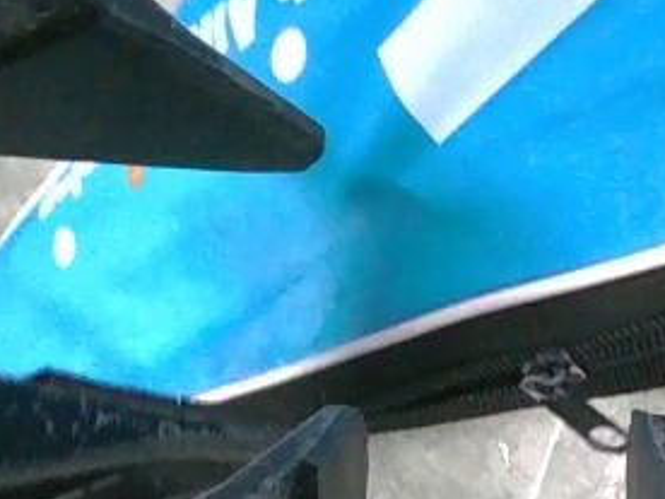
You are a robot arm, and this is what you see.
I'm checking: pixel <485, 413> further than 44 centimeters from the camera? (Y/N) N
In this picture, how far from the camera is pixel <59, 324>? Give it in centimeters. Approx. 31.0 centimeters
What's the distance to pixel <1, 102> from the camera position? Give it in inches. Approx. 8.2 inches
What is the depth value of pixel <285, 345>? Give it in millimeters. Approx. 241 millimeters
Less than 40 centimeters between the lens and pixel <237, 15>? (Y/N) Y
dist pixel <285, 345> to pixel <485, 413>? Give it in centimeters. Approx. 5.0 centimeters
